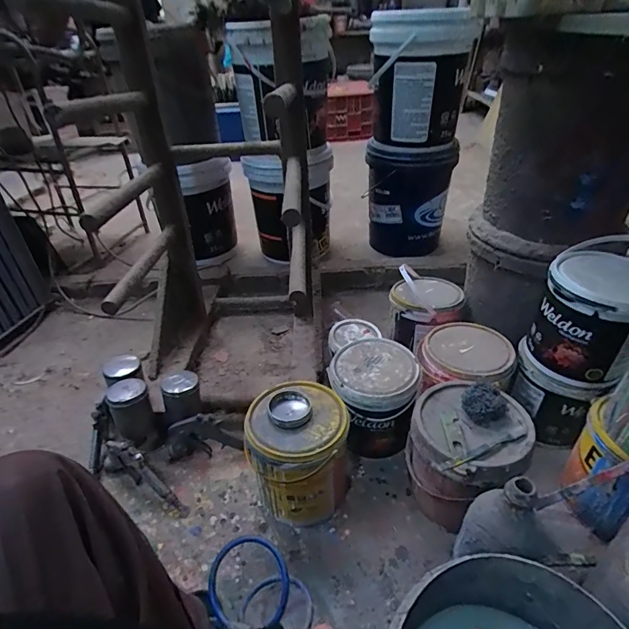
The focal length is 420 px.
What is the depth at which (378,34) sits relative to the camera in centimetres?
118.5

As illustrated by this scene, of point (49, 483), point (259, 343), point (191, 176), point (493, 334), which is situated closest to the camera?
point (49, 483)

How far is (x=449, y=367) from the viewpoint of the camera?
2.740 feet

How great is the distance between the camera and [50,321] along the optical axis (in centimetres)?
145.9

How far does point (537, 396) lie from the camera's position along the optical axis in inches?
33.80

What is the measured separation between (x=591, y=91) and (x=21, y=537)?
96.9 centimetres

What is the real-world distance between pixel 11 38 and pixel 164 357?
121.1cm

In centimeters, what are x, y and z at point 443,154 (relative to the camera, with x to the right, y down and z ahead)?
(41.9, -51.9, 136.1)

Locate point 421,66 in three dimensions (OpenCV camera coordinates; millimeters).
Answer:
(314, -731, 1232)

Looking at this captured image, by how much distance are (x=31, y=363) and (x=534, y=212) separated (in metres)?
1.410

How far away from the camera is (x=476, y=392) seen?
707 mm

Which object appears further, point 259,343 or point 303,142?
point 259,343

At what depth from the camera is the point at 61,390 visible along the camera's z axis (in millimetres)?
1136

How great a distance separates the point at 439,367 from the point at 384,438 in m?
0.182

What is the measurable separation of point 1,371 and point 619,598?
4.861ft

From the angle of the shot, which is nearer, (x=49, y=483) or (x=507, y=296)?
(x=49, y=483)

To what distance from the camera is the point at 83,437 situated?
3.551 feet

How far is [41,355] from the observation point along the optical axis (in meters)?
1.290

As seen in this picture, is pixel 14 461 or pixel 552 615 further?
pixel 552 615

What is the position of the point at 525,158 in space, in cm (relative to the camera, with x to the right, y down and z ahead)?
(40.4, -30.0, 80.2)

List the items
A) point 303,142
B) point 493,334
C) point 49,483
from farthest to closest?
1. point 303,142
2. point 493,334
3. point 49,483

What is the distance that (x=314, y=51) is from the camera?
122.0 centimetres

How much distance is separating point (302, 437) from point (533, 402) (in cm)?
50.2
